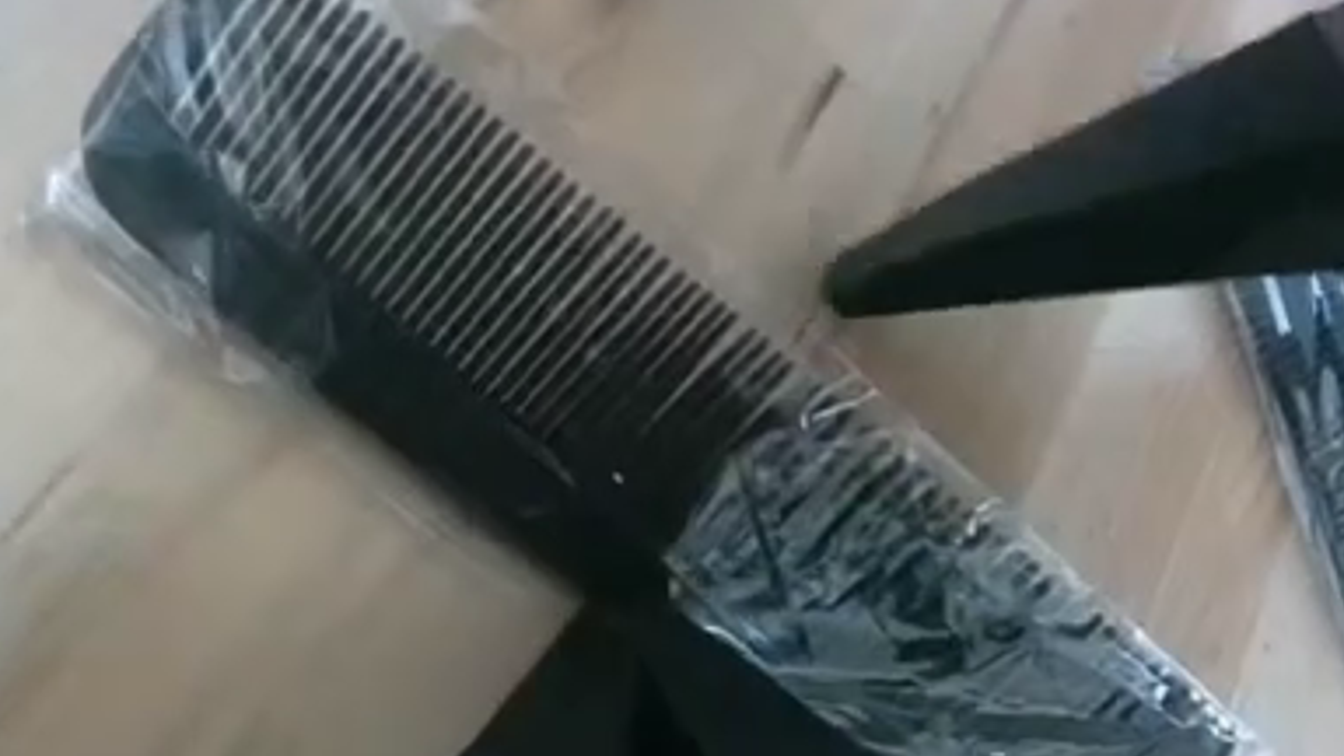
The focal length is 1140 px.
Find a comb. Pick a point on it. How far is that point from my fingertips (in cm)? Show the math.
Where the fingertips would meet: pixel (641, 654), depth: about 11.0 cm
Comb: pixel (694, 474), depth: about 10.4 cm
Ahead = object depth - fingertip depth = 10.4 - 11.0 = -0.6 cm
Right of the fingertips: about 0.4 cm
Down from the fingertips: about -1.7 cm
Total distance = sqrt(ahead^2 + right^2 + down^2) = sqrt((-0.6)^2 + 0.4^2 + (-1.7)^2) = 1.8 cm
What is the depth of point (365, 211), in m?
0.095
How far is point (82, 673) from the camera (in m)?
0.084
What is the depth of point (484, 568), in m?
0.098
